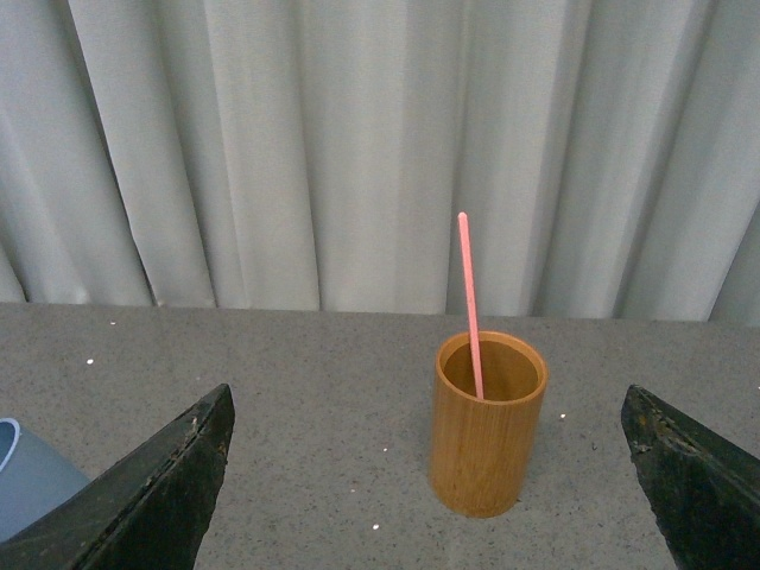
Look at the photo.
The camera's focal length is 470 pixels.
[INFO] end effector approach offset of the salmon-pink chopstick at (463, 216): 26.6 cm
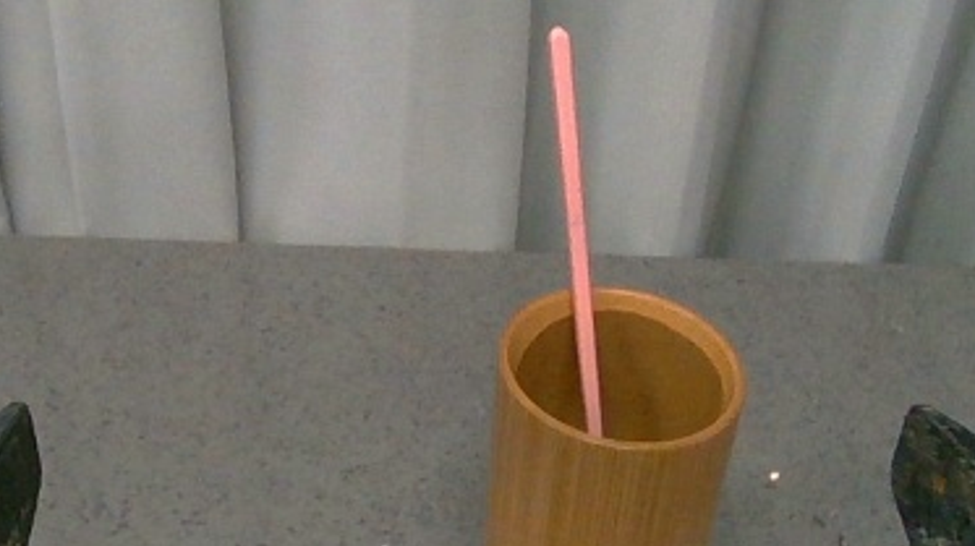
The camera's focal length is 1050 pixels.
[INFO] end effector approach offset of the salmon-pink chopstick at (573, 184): 24.5 cm
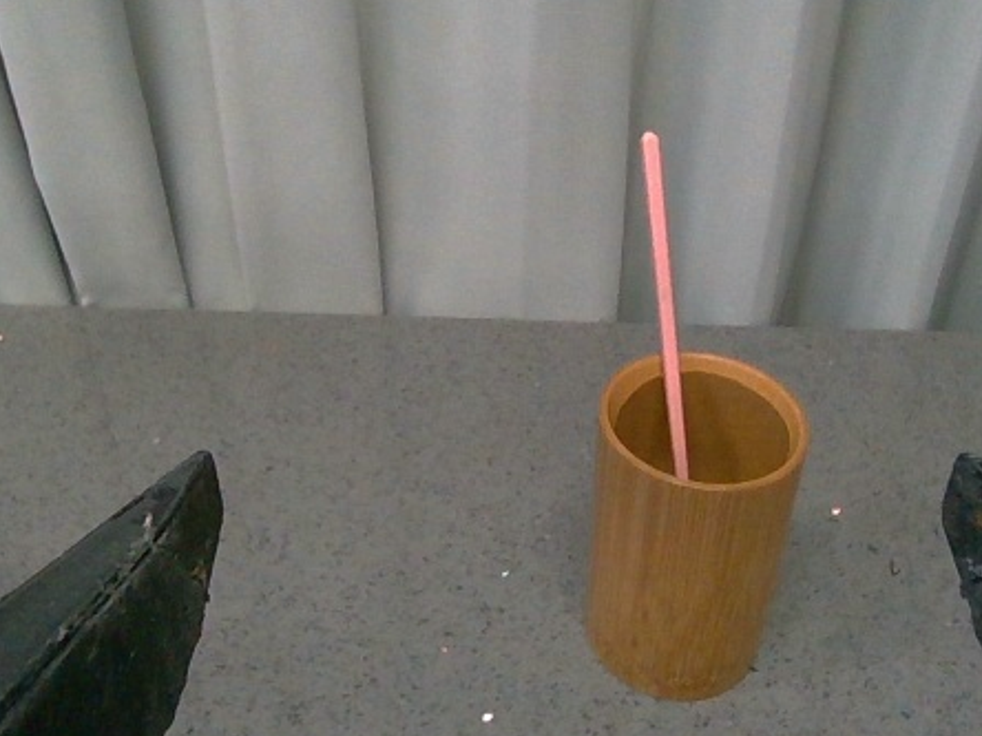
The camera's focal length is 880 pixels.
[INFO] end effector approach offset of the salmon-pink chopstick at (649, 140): 27.1 cm
